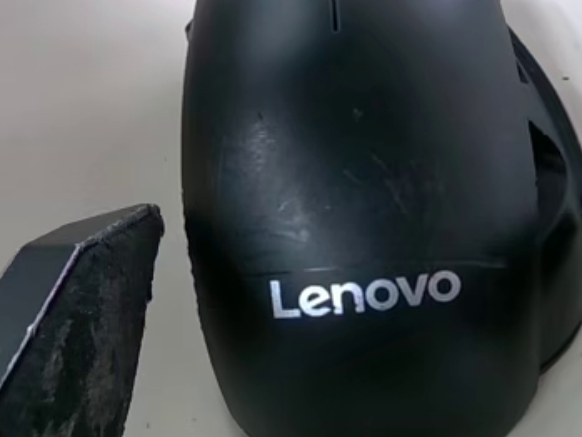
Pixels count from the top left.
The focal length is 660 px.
How far are point (296, 271) and point (412, 145) from each other?
A: 10.0cm B: 5.0cm C: 2.5cm

C

Please determine how far apart point (529, 314) and point (162, 424) are.
A: 6.1cm B: 57.2cm C: 12.9cm D: 27.1cm

A

distance from camera to point (529, 314)?
A: 4.1cm B: 6.2cm C: 9.4cm

C

How far does point (162, 424) lie from the point of view of this shot?
A: 38.6cm B: 72.3cm C: 11.0cm D: 20.6cm

C

How far from the camera would you say point (412, 145) is?
A: 4.6cm B: 9.5cm C: 1.1cm D: 2.2cm

B

Say how far point (361, 231) is from point (252, 324). (in cm)

2.1cm

Looking at this photo, what's the depth of point (296, 271)?
A: 4.3cm B: 9.3cm C: 2.0cm

B

Are the camera and point (252, 324) separated by more than 20cm?
A: No B: Yes

A

